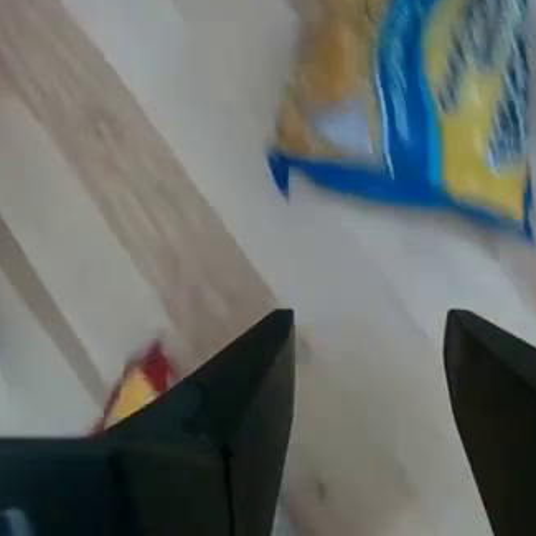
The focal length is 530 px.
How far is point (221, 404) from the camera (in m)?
0.066
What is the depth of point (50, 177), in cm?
26.7
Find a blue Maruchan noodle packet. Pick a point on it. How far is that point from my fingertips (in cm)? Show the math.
Where the fingertips would meet: pixel (374, 333), depth ≈ 10.9 cm
Blue Maruchan noodle packet: pixel (404, 104), depth ≈ 19.9 cm
Forward = object depth - fingertip depth = 19.9 - 10.9 = 9.0 cm
Right of the fingertips ≈ 2.0 cm
Down from the fingertips ≈ -7.0 cm
Total distance = sqrt(forward^2 + right^2 + down^2) = sqrt(9.0^2 + 2.0^2 + (-7.0)^2) = 11.6 cm
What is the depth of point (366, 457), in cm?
23.4
